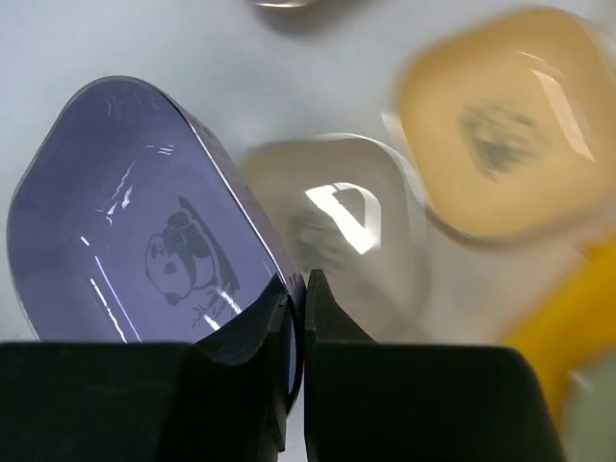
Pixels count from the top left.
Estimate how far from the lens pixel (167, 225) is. 175 mm
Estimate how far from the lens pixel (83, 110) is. 156 mm
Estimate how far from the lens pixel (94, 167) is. 173 mm
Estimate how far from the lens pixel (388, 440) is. 29 mm
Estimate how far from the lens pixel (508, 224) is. 271 mm
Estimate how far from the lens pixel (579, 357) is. 250 mm
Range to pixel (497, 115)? 278 mm
